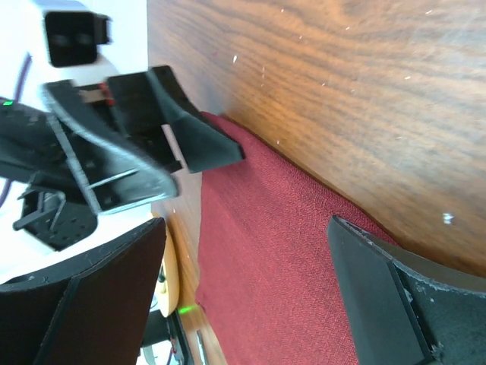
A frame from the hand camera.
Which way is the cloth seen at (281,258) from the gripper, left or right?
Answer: right
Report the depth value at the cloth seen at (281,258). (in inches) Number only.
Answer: 8.0
